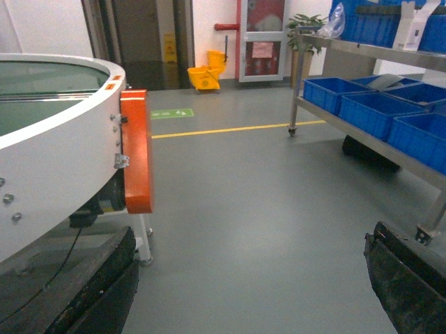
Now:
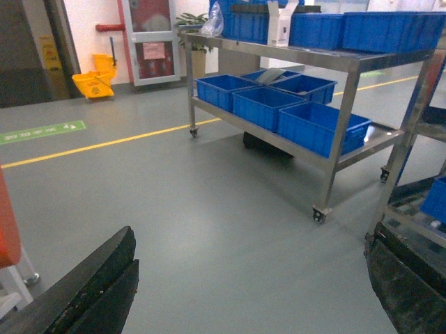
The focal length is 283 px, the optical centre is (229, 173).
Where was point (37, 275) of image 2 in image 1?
[150, 230]
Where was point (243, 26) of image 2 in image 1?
[367, 28]
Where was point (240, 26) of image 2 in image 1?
[363, 28]
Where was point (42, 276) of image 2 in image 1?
[154, 232]
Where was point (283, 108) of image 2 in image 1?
[399, 116]
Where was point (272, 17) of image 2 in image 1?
[403, 19]
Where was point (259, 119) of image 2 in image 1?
[368, 125]
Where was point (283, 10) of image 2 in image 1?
[419, 12]
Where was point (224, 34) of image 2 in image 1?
[343, 36]
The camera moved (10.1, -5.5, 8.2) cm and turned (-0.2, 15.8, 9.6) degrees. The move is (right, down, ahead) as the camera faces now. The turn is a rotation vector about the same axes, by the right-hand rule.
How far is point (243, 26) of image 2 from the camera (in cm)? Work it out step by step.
Match in image 1: (367, 28)
Lens distortion: small
Corrected for the turn = (367, 28) rotated by (0.2, -15.8, -9.6) degrees = (257, 25)
Disparity in x = 257 - 243 = 14 px
Pixels from centre = 257 - 229 = 28 px
Depth = (focal length * move right - pixels from centre * move ahead) / disparity = (283 * 10.1 - 28 * 8.2) / 14 = (2858.3 - 229.6) / 14 = 2628.7 / 14 = 187.8 cm
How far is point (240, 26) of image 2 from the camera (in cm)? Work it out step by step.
Match in image 1: (363, 28)
Lens distortion: small
Corrected for the turn = (363, 28) rotated by (0.2, -15.8, -9.6) degrees = (254, 25)
Disparity in x = 254 - 240 = 14 px
Pixels from centre = 254 - 229 = 25 px
Depth = (focal length * move right - pixels from centre * move ahead) / disparity = (283 * 10.1 - 25 * 8.2) / 14 = (2858.3 - 205) / 14 = 2653.3 / 14 = 189.5 cm
